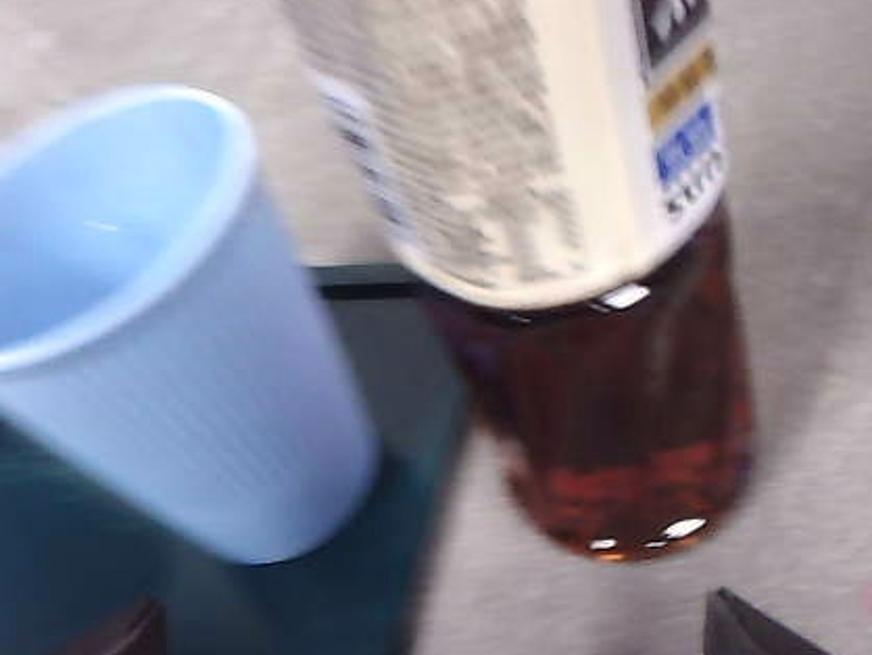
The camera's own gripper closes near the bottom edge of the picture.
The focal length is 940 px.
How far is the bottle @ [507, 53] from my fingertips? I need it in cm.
7.4 cm

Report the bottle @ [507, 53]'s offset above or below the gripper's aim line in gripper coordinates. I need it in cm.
7.0 cm up

